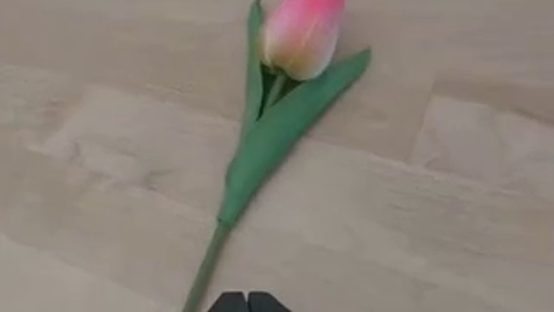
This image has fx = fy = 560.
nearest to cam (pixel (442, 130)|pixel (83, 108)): pixel (442, 130)
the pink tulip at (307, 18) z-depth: 0.247 m
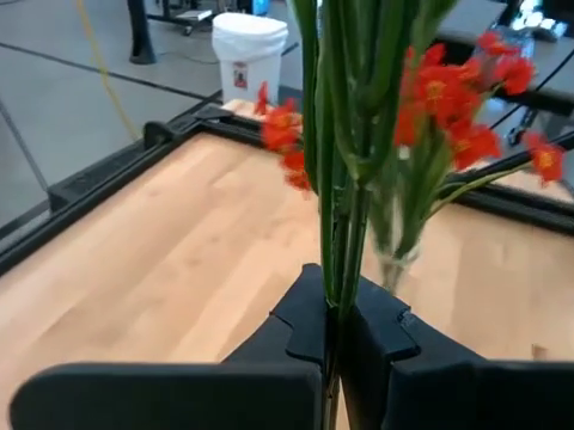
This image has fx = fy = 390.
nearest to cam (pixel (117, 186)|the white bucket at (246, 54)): pixel (117, 186)
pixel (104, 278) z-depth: 0.496 m
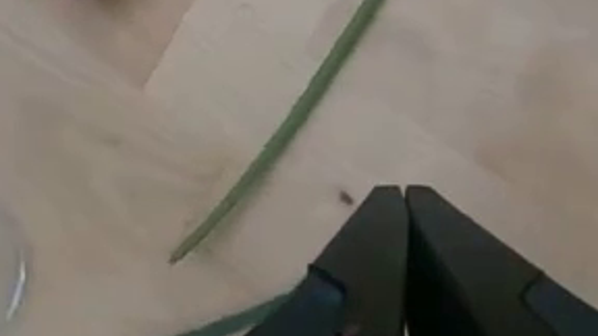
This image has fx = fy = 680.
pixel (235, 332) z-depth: 0.243 m
